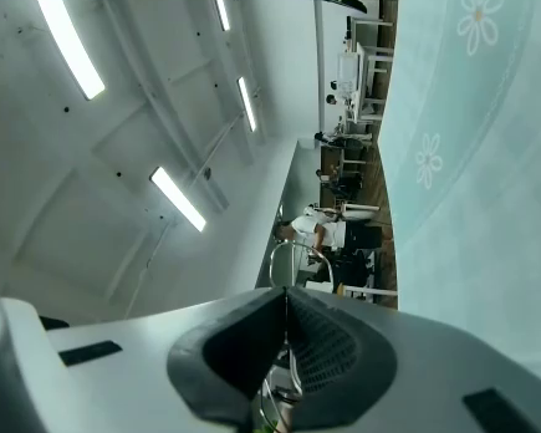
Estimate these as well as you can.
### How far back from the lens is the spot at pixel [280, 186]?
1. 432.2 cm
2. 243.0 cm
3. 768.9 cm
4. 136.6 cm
1.

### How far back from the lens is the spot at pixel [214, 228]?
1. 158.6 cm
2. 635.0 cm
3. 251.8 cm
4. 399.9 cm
4.

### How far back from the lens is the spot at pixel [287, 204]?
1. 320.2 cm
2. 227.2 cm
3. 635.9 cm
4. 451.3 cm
3.

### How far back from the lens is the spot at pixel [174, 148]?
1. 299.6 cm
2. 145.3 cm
1.

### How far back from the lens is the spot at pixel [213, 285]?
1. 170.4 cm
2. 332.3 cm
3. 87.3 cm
2.

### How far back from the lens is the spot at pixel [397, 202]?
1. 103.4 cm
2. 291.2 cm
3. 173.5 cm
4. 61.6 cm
4.

